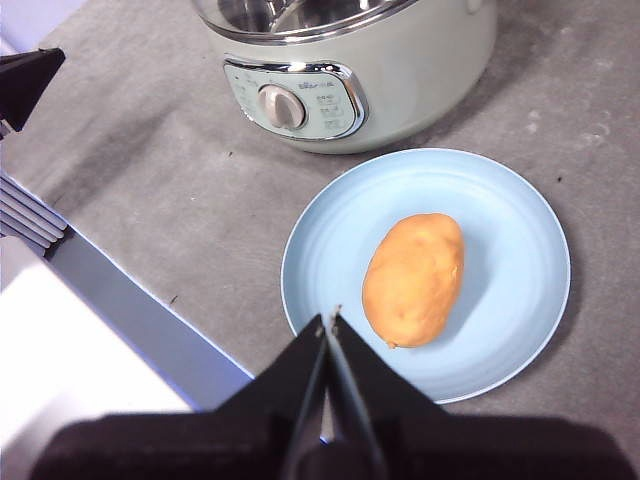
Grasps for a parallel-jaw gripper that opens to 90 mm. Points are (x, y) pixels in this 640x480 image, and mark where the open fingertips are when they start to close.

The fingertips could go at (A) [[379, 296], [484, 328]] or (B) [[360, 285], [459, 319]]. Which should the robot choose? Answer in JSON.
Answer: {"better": "B", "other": "finger_hits_object"}

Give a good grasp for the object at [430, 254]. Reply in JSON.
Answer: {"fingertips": [[360, 268], [475, 302]]}

